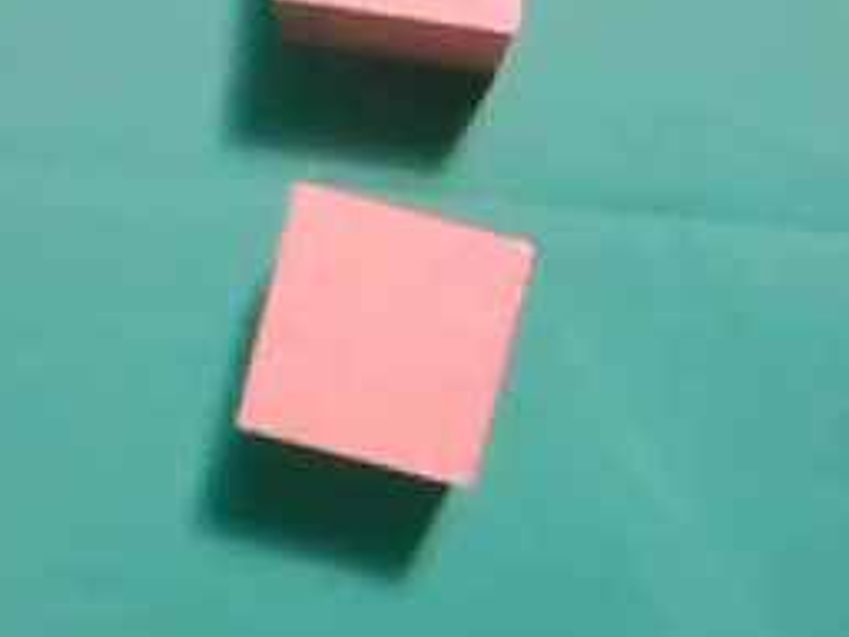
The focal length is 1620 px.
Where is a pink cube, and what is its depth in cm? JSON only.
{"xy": [383, 336], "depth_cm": 19.5}
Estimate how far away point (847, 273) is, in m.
0.22
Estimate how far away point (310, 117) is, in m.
0.22
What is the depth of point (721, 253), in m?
0.22
